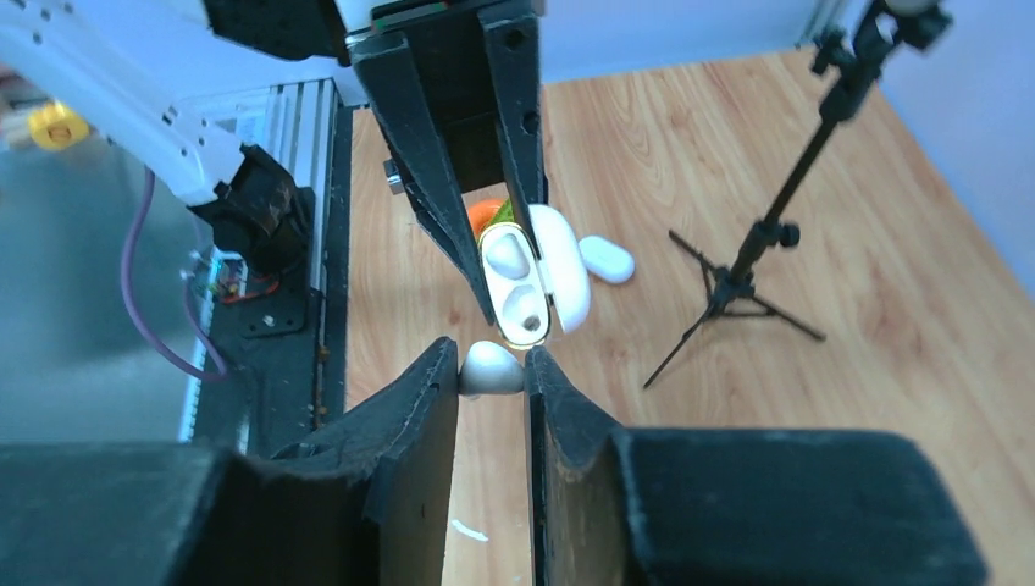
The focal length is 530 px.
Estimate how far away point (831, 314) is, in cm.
53.5
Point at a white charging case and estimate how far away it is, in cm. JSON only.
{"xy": [533, 283], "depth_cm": 20.6}
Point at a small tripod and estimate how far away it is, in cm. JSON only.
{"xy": [922, 27], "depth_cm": 24.5}
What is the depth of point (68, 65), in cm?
37.1
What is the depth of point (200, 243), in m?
0.621
